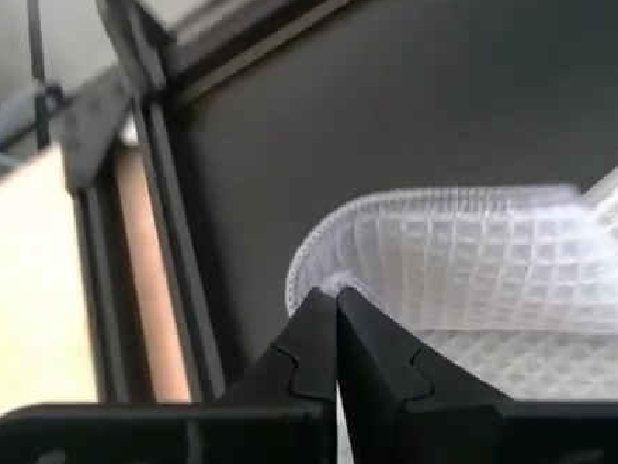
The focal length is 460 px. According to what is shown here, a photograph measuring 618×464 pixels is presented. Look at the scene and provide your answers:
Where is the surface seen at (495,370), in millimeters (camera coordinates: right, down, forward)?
(70, 52, 172)

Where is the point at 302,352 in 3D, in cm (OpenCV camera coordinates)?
(-0.1, 1.9, 7.2)

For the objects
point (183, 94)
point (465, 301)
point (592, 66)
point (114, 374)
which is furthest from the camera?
point (183, 94)

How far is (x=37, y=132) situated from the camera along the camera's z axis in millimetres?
1697

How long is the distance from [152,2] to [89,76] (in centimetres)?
36.4

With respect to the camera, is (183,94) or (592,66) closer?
(592,66)

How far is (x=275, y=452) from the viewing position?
0.036 meters

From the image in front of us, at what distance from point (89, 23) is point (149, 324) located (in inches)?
76.11

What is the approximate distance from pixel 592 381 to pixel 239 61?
0.237m

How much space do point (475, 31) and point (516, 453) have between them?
0.738 ft

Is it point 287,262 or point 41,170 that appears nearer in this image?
point 287,262

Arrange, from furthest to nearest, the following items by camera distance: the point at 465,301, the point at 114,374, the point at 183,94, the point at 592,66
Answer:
the point at 183,94 → the point at 114,374 → the point at 592,66 → the point at 465,301

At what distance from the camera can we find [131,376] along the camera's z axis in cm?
22.5

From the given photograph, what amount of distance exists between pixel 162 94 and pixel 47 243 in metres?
0.121

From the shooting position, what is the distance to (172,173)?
245mm

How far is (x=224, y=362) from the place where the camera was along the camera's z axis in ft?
0.689

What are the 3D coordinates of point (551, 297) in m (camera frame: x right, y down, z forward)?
(0.087, 0.023, 0.166)

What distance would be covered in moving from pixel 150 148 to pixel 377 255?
16.7 cm

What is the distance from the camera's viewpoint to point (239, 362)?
0.218 metres

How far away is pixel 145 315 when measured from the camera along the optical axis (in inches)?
9.56

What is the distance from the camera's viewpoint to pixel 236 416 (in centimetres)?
3.4

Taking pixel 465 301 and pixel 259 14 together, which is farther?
pixel 259 14

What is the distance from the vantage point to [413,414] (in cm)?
5.6
